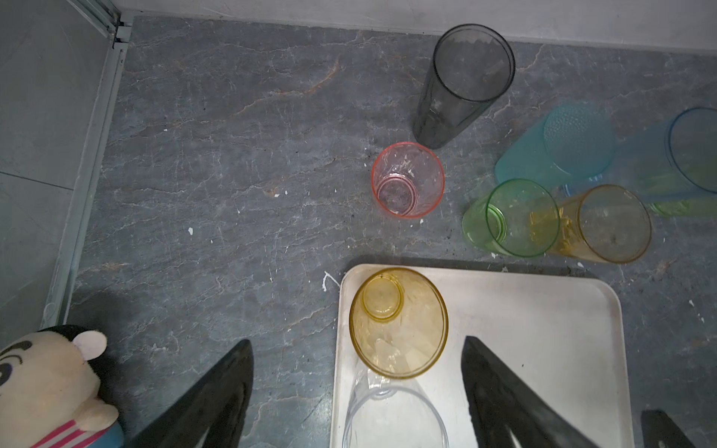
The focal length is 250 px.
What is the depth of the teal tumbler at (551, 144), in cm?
25.4
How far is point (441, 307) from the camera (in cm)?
21.0
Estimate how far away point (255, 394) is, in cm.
32.7
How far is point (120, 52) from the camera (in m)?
0.415
